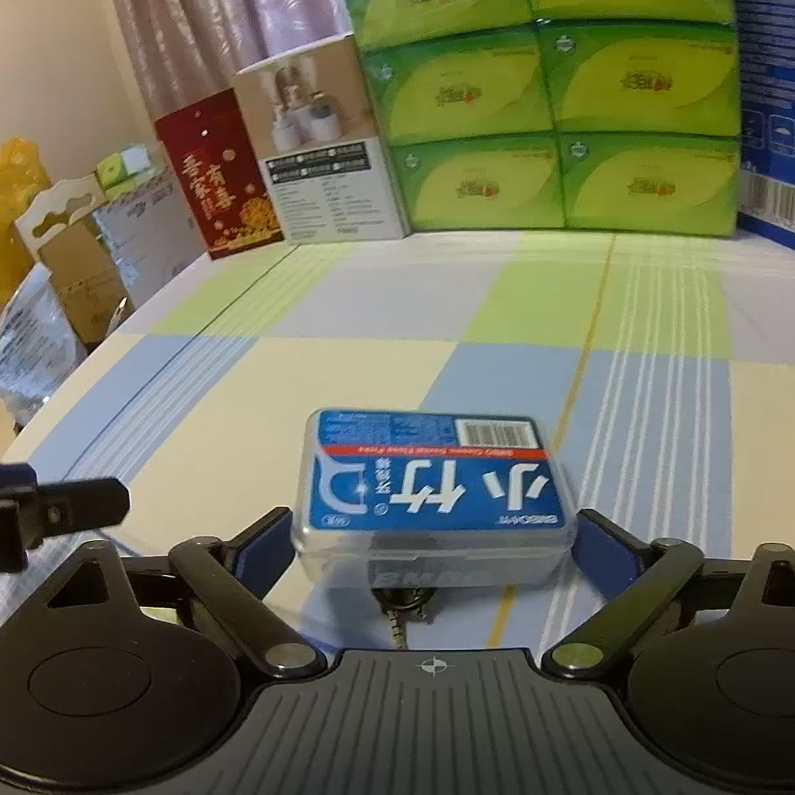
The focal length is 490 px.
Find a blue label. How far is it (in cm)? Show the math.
Location: (414, 471)
Opposite edges: (311, 469), (552, 475)
Span in the image = √((552 − 311)² + (475 − 469)²) = 241 px
True span ≈ 7.5 cm
Depth = focal length × true span / span in the image = 490 × 7.5 / 241 = 15.2 cm
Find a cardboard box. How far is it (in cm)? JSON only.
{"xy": [468, 85], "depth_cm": 28.9}
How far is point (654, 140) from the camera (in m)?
0.271
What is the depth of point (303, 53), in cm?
29.9
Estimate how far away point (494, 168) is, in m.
0.331
